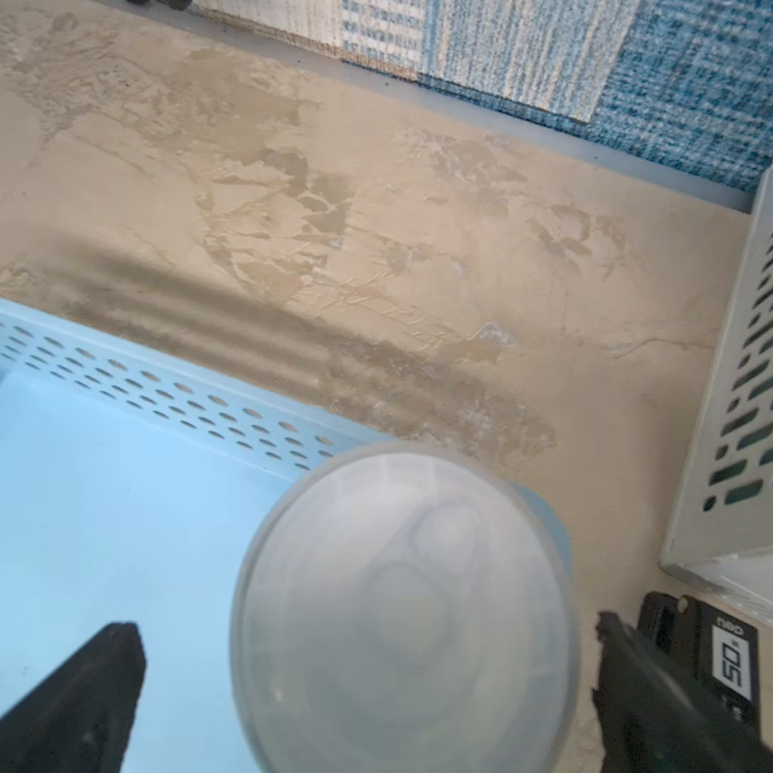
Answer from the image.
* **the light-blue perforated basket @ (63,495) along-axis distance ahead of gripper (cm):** 13.3
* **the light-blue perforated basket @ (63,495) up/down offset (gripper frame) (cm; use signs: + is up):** -7.2
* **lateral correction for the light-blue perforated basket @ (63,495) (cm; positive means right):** -15.6
